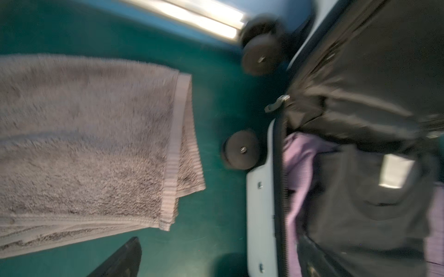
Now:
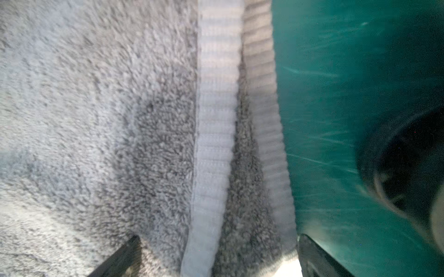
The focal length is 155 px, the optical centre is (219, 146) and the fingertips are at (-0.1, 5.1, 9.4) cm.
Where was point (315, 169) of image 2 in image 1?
[207, 154]
